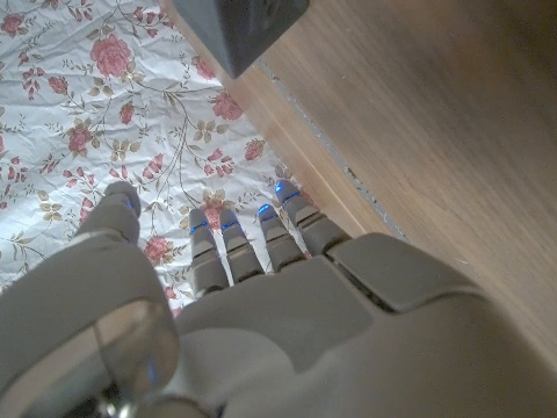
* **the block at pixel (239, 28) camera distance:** 11.0 cm
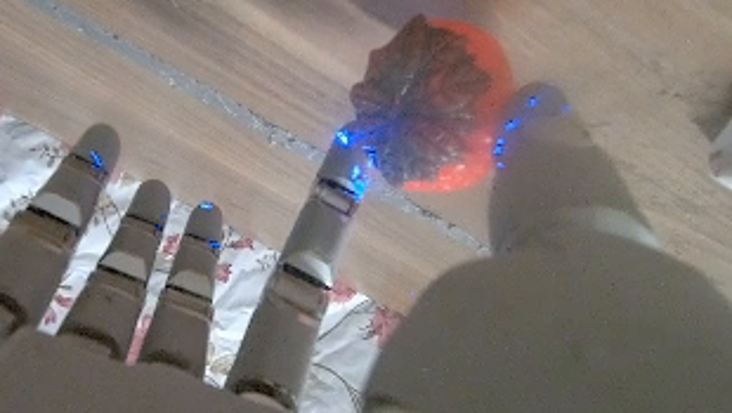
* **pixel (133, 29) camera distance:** 23.0 cm
